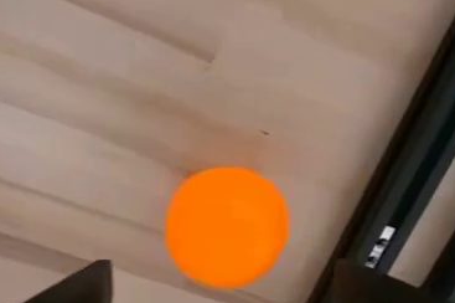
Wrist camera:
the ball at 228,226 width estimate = 5.2 cm.
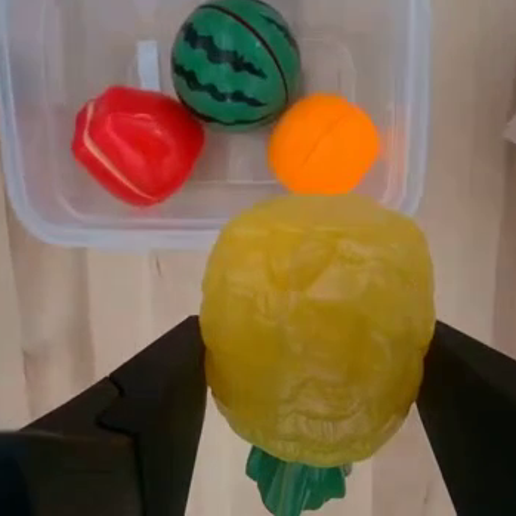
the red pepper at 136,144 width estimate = 5.7 cm.
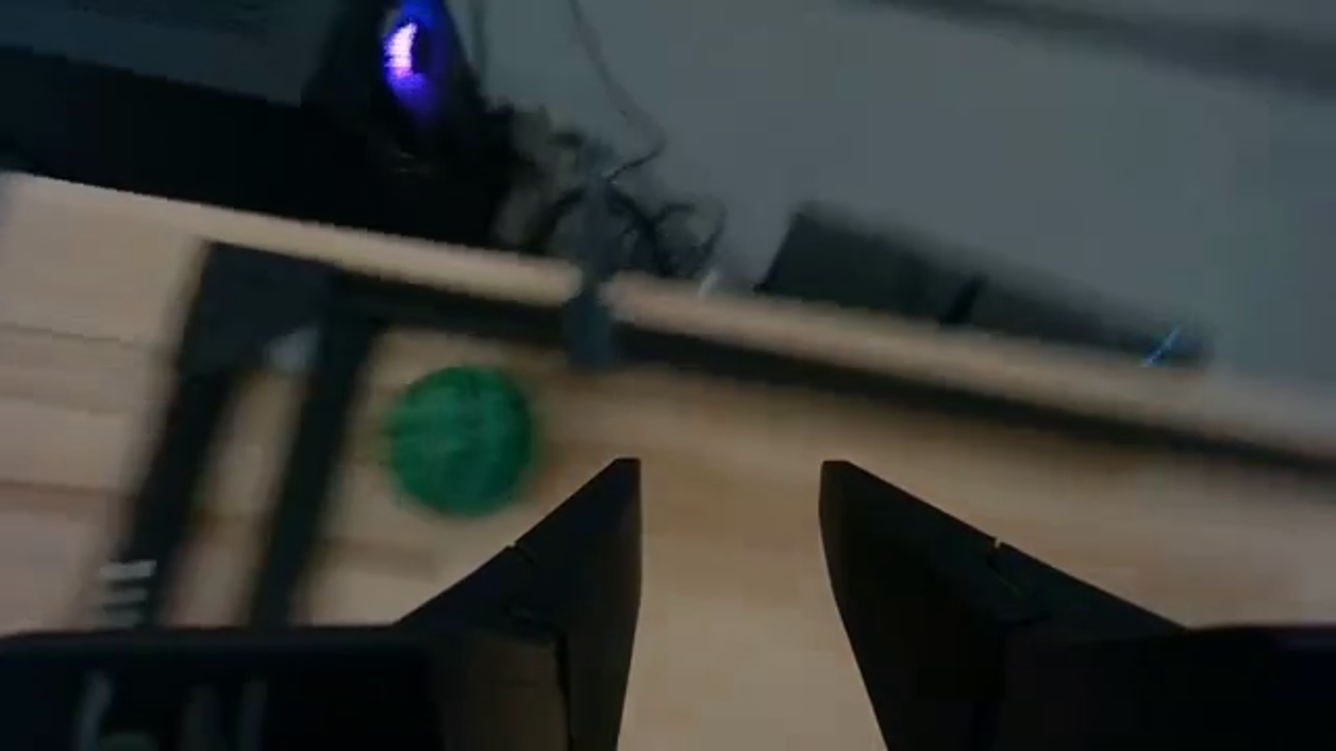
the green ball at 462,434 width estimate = 5.4 cm.
